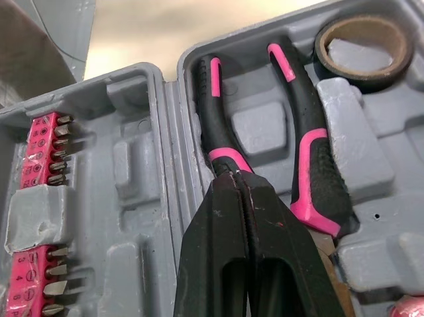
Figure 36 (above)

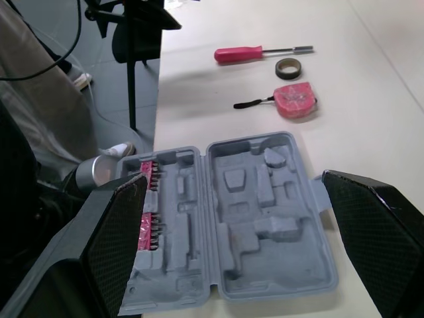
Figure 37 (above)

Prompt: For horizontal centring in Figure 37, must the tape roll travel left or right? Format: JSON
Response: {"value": "left"}

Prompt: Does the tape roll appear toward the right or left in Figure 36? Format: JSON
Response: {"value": "right"}

